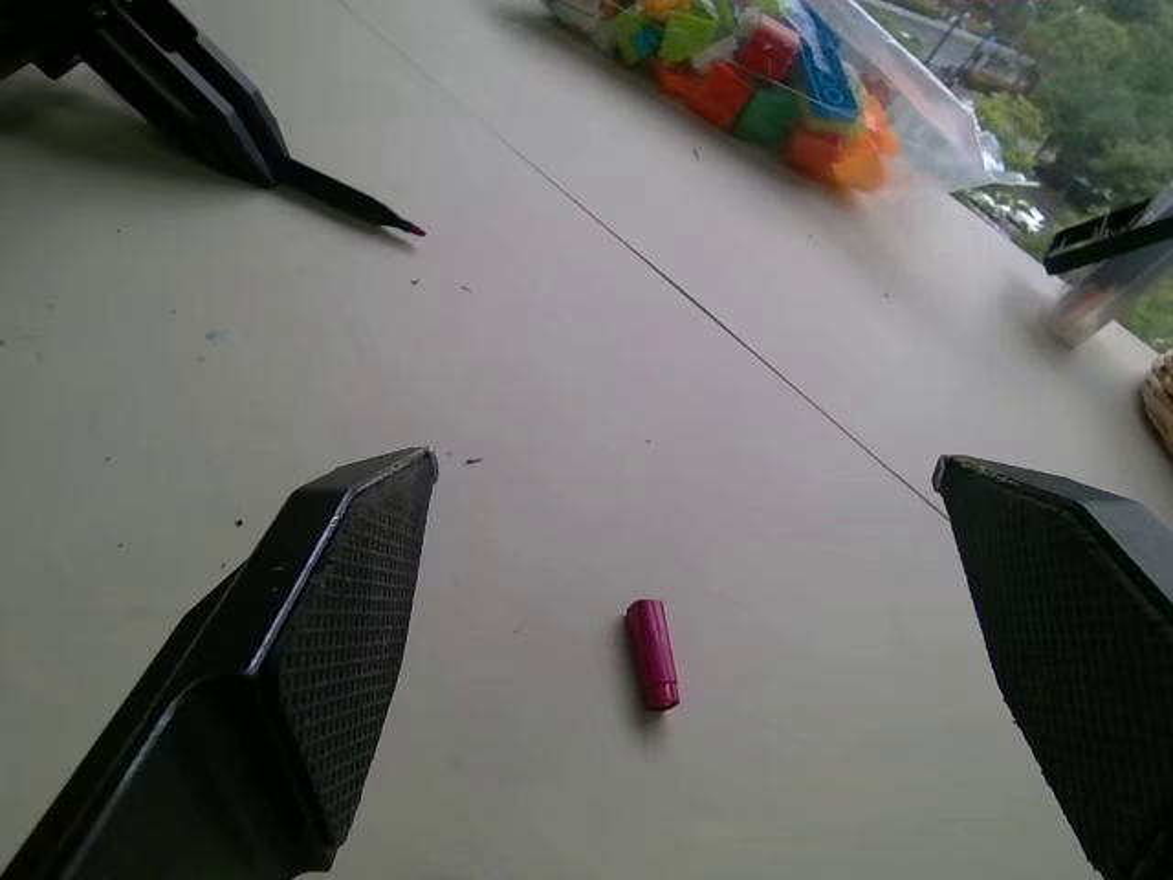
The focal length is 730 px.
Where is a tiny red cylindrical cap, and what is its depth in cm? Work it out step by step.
Location: (653, 651)
Opposite edges: (640, 599), (666, 710)
Size in pixels = sqrt((666 - 640)^2 + (710 - 599)^2) = 114 px
True size: about 3.3 cm
Depth = focal length * true size / size in pixels = 730 * 3.3 / 114 = 21.1 cm
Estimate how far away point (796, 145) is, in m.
0.520
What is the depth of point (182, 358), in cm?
22.2
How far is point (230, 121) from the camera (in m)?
0.269
